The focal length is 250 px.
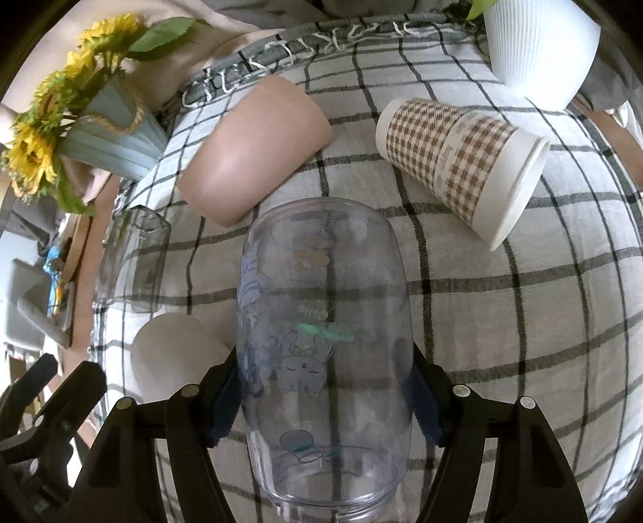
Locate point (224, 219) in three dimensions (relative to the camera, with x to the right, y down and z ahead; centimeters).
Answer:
(-7.4, -4.2, 16.7)

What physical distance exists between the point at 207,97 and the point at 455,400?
1.500 ft

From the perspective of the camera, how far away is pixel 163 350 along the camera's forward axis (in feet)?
0.354

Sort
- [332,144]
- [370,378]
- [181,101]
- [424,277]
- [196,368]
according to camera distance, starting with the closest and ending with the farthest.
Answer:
[370,378] → [196,368] → [424,277] → [332,144] → [181,101]

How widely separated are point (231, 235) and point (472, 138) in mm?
179

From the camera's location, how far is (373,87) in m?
0.197

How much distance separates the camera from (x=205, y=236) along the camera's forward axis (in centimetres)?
19.9

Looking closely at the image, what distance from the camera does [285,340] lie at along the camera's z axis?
0.076 metres

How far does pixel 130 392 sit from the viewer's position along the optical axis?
0.184m

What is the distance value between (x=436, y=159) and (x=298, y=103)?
3.66 inches

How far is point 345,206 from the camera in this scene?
0.087 meters

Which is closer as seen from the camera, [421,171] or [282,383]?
[282,383]

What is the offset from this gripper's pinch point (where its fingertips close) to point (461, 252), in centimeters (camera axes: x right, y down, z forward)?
(8.1, -5.1, 0.5)

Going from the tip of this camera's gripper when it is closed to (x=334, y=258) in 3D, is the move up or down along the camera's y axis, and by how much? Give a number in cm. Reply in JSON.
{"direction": "up", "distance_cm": 4.2}

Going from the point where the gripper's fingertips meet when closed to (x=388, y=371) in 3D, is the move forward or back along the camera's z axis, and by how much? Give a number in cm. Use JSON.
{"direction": "back", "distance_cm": 5.4}

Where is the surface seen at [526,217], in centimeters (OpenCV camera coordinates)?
(13.7, -4.0, 12.4)

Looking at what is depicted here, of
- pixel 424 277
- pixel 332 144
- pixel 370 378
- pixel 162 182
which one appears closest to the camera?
pixel 370 378

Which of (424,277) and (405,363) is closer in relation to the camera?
(405,363)

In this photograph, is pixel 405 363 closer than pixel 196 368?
Yes

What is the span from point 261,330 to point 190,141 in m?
0.323

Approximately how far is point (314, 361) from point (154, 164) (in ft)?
1.299

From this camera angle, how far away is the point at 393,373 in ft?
0.251

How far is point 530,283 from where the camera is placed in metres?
0.114

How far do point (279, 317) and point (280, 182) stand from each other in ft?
0.432

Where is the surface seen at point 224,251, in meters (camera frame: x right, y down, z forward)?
(-0.081, -0.020, 0.186)

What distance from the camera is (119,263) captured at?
0.173 meters

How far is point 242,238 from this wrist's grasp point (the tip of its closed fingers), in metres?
0.107
